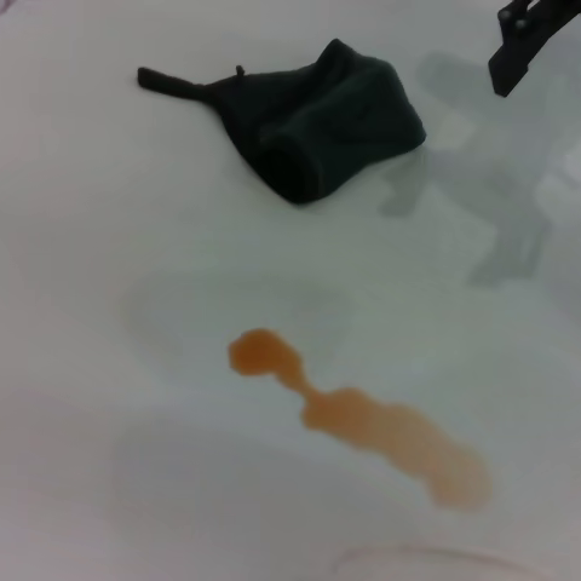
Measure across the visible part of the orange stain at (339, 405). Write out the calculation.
Real span ≈ 13.1 cm
Endpoints: (232, 343), (489, 493)
Span in the image = sqrt((489 - 232)^2 + (493 - 343)^2) = 298 px
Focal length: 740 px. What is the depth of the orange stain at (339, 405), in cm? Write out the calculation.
Distance from the camera = focal length * real span / span in the image = 740 * 13.1 / 298 = 32.5 cm
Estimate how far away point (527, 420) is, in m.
0.337
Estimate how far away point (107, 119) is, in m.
0.433
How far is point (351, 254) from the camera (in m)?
0.391
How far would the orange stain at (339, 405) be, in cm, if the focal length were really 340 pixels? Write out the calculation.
Distance from the camera = focal length * real span / span in the image = 340 * 13.1 / 298 = 14.9 cm
